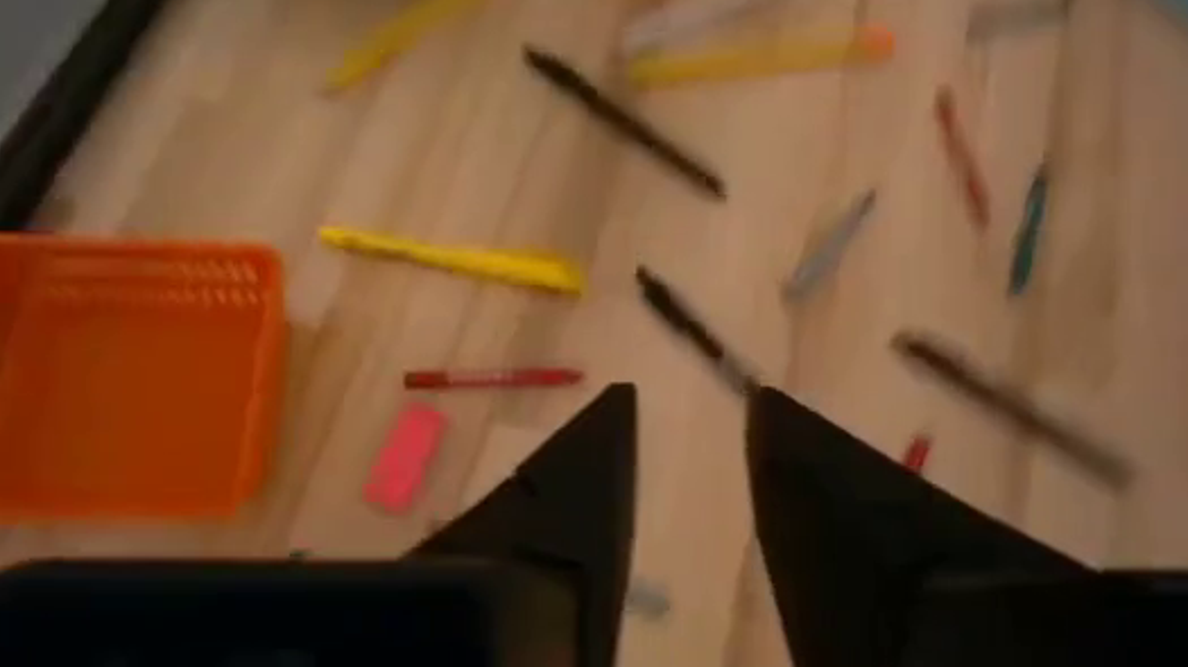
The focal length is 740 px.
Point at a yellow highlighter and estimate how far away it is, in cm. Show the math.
Position in the image: (526, 270)
Endpoints: (319, 231), (582, 279)
Size in pixels = √((582 − 319)² + (279 − 231)²) = 267 px
Real size ≈ 13.5 cm
Distance from the camera = focal length × real size / size in pixels = 740 × 13.5 / 267 = 37.4 cm
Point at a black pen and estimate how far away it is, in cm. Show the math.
Position in the image: (546, 64)
Endpoints: (525, 49), (726, 196)
Size in pixels = √((726 − 525)² + (196 − 49)²) = 249 px
Real size ≈ 14.5 cm
Distance from the camera = focal length × real size / size in pixels = 740 × 14.5 / 249 = 43.1 cm
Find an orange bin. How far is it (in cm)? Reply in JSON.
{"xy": [98, 347], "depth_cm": 34.1}
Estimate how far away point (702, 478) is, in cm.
36.1
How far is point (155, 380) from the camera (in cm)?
33.9
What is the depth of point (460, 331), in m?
0.37
